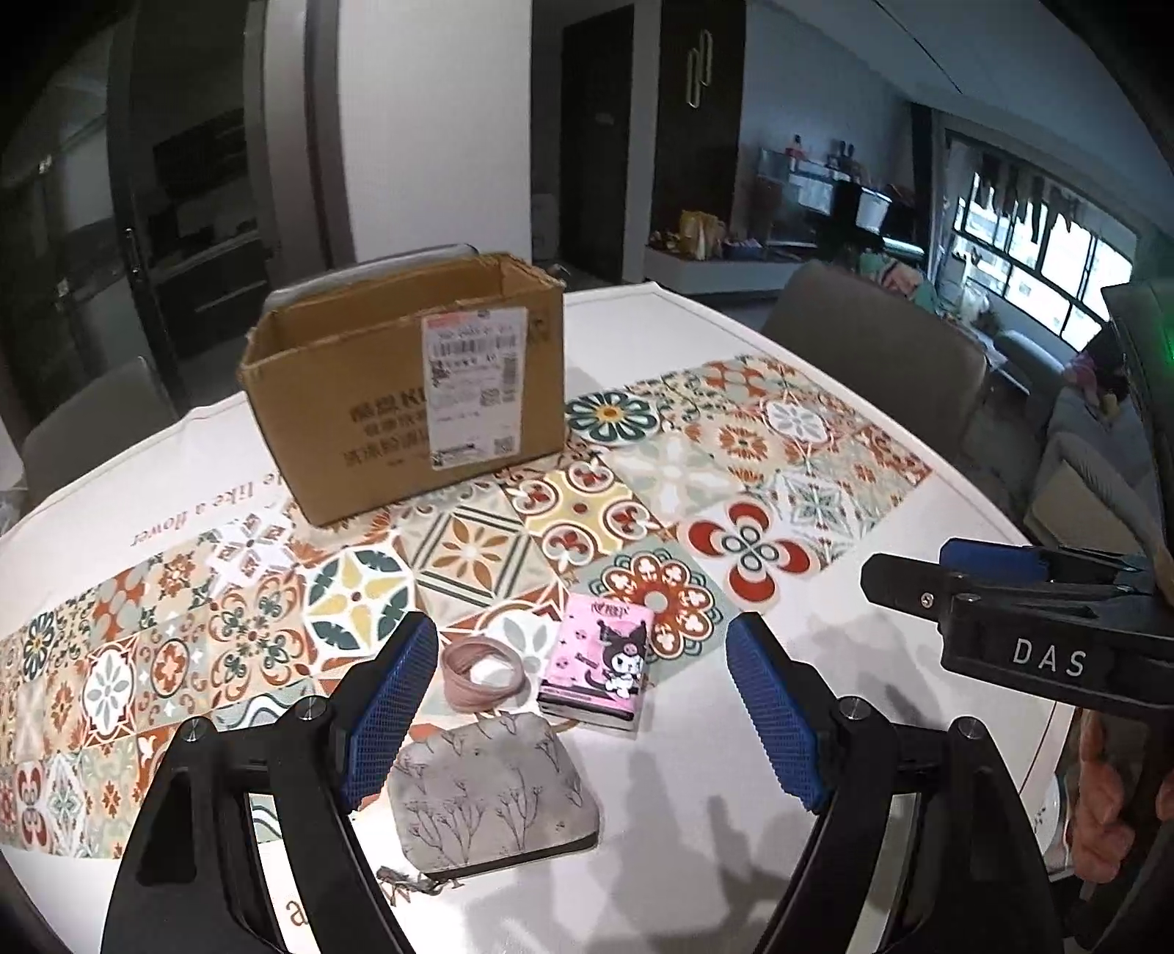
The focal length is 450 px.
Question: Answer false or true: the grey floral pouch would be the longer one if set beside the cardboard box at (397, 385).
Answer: False

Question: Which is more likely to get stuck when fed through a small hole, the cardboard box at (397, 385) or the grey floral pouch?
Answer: The cardboard box

